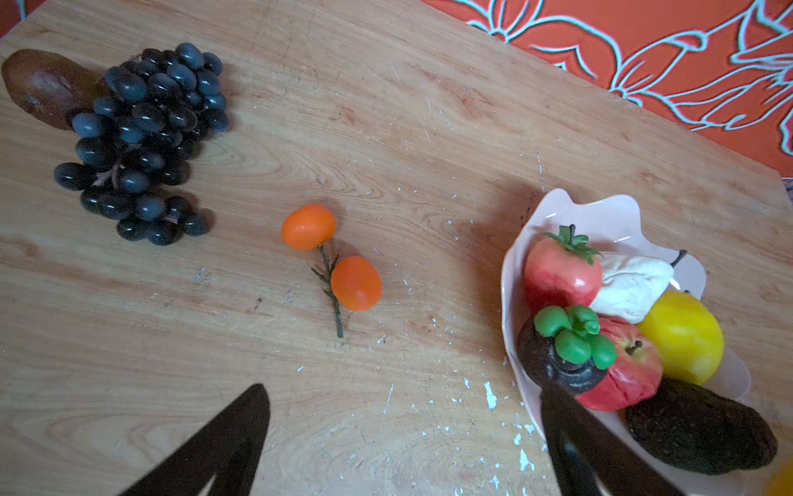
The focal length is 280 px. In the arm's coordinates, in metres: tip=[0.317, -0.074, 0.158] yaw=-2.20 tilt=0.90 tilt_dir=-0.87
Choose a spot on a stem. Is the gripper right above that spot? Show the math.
Stem: at (336, 309)
Spot straight below the gripper: (349, 379)
Gap right in the image ≈ -0.013 m
Gap up in the image ≈ 0.051 m
Image right, in the arm's axes = (cos(yaw), sin(yaw)) = (cos(-2.20), sin(-2.20)) = (-0.589, -0.808)
Image up, in the arm's axes = (-sin(yaw), cos(yaw)) = (0.808, -0.589)
Move = gap right × image right + gap up × image up = -0.013 × (-0.589, -0.808) + 0.051 × (0.808, -0.589) = (0.049, -0.020) m
Target = tip + move = (0.317, -0.074) + (0.049, -0.020) = (0.366, -0.094) m
Length of the move = √(0.049² + (-0.020)²) = 0.053 m
Lined up (within 0.02 m)? 0.053 ≥ 0.02, so no
